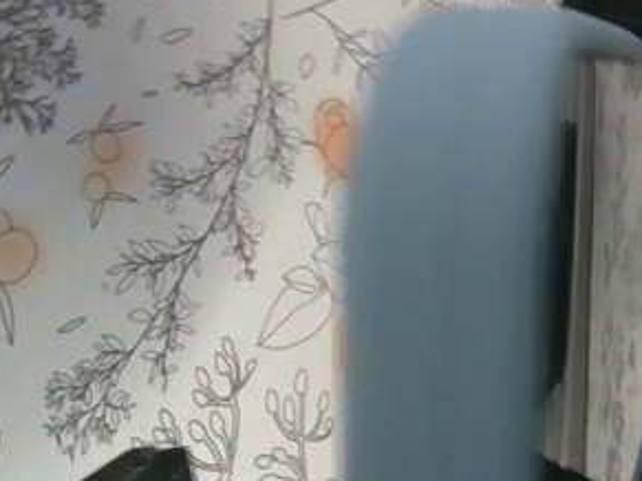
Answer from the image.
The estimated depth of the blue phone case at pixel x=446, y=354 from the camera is 8 centimeters.
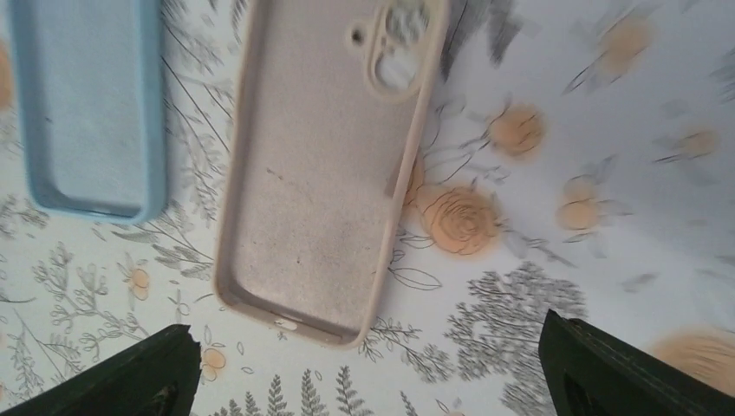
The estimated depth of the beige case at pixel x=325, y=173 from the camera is 16 centimeters.
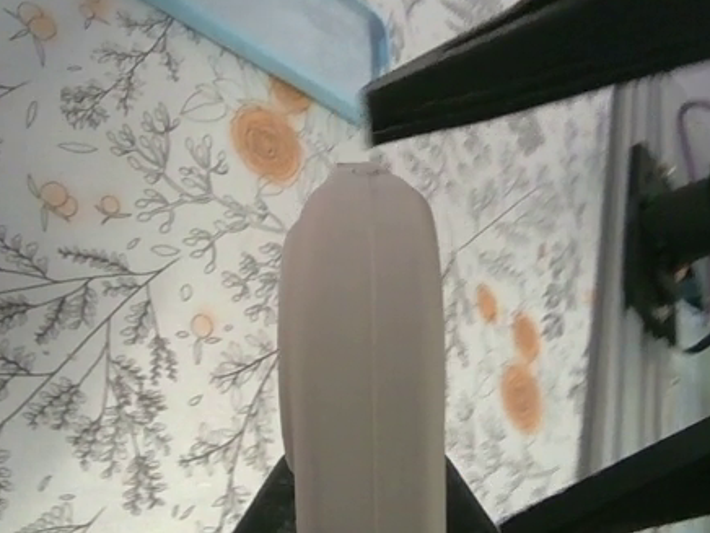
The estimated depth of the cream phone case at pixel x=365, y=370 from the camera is 5 centimeters.
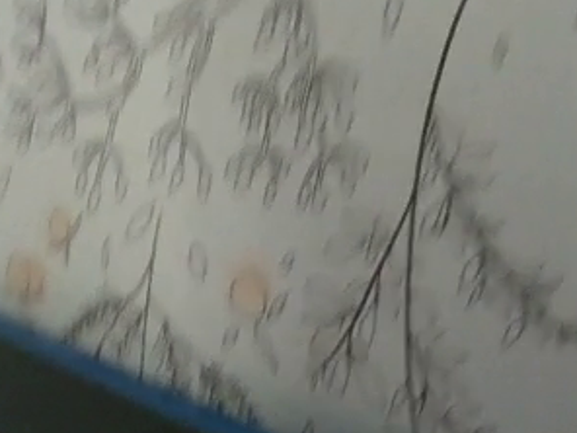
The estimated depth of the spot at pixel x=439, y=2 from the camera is 13 centimeters.
